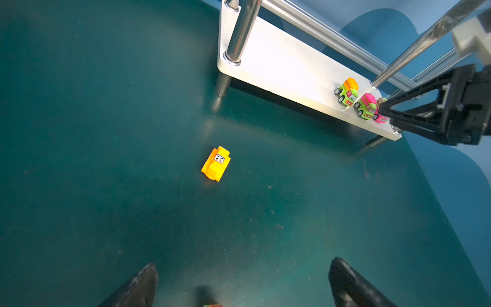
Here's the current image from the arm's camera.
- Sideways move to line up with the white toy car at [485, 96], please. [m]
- not in view
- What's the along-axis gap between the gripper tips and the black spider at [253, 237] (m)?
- not in the image
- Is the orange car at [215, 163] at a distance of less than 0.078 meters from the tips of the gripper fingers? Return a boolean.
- false
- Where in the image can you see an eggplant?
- not visible
